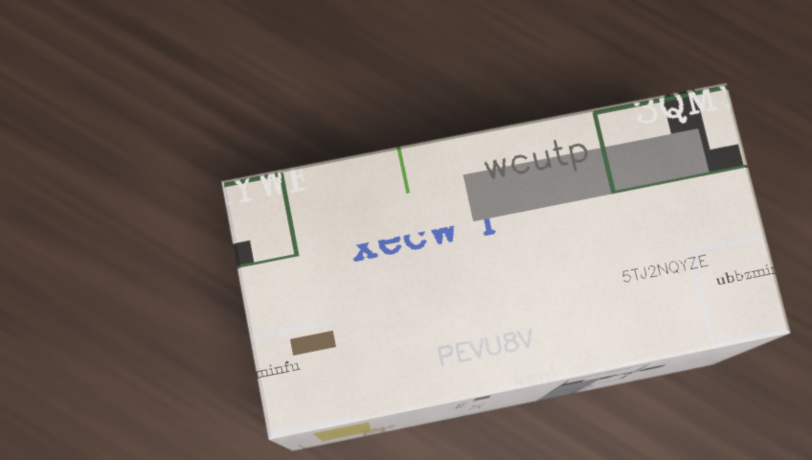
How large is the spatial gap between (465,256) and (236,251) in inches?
2.05

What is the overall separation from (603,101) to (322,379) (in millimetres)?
140

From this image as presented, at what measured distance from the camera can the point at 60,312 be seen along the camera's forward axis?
0.385 meters

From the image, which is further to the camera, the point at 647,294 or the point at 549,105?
the point at 549,105

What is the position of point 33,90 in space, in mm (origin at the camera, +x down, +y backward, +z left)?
(-40, -397, 108)

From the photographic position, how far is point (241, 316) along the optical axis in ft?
1.265

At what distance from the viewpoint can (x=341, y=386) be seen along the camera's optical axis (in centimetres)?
30.5

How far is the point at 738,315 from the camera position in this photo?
309 millimetres

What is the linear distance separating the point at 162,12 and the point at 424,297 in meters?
0.144

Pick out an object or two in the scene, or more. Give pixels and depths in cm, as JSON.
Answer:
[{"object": "box", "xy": [502, 266], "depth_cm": 31.0}]

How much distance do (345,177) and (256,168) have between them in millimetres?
86

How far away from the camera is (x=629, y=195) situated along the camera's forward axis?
31.4 cm

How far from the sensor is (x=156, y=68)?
0.399m

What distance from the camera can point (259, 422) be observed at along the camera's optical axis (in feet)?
1.247

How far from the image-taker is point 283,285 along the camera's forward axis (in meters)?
0.309

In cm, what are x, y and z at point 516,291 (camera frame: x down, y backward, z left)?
(1.4, -30.9, -2.5)

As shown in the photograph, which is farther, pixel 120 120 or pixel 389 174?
pixel 120 120
